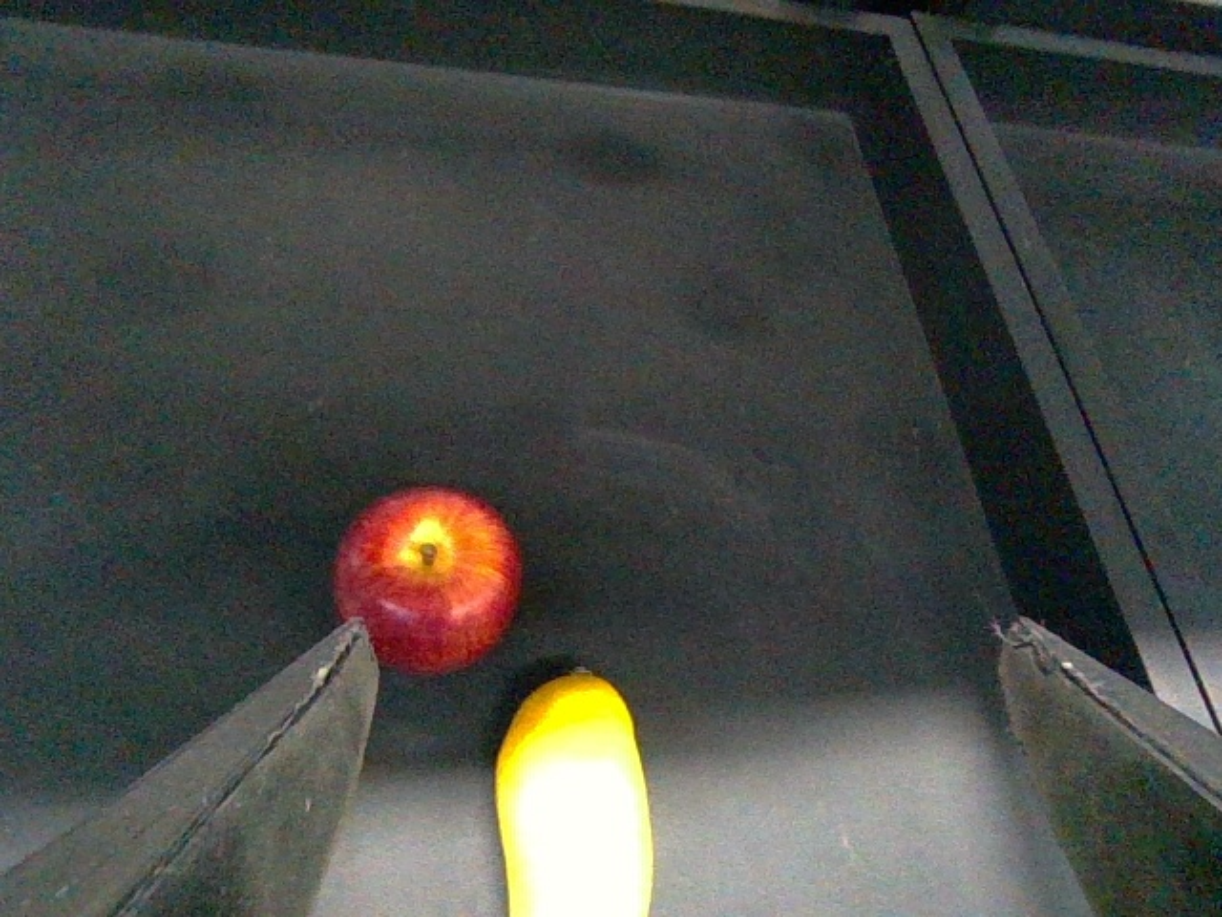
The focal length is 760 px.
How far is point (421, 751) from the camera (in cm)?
32.8
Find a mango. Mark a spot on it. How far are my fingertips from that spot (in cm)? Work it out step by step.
Where the fingertips would meet: pixel (672, 638), depth ≈ 10.0 cm
Mango: pixel (575, 805), depth ≈ 28.2 cm
Ahead = object depth - fingertip depth = 28.2 - 10.0 = 18.2 cm
Right of the fingertips ≈ -2.2 cm
Down from the fingertips ≈ 10.3 cm
Total distance = sqrt(ahead^2 + right^2 + down^2) = sqrt(18.2^2 + (-2.2)^2 + 10.3^2) = 21.0 cm
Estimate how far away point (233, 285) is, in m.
0.43
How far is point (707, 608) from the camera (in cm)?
38.4
